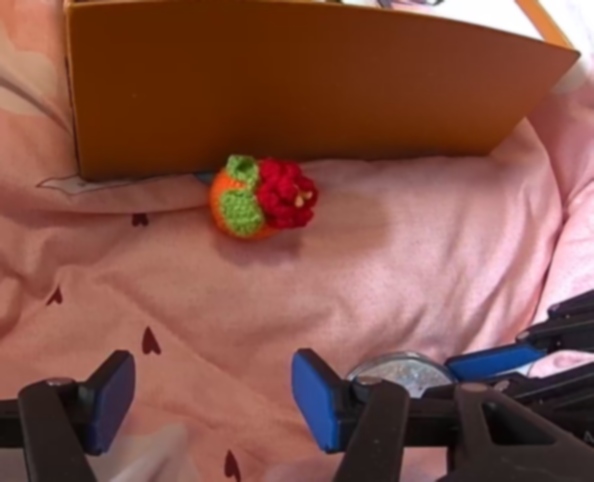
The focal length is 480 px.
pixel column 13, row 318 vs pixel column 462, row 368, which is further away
I think pixel column 462, row 368.

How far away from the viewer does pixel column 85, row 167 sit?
Depth: 8.9 inches.

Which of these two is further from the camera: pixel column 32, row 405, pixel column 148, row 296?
Pixel column 148, row 296 lies farther out.

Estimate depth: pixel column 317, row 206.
Maybe 10.6 inches.

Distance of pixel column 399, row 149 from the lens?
It's 11.8 inches away.

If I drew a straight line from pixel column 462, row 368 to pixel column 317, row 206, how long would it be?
Approximately 4.7 inches.

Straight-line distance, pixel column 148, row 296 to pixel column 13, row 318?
I'd say 2.7 inches.

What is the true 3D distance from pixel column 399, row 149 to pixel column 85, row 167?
Around 7.4 inches, point to point.

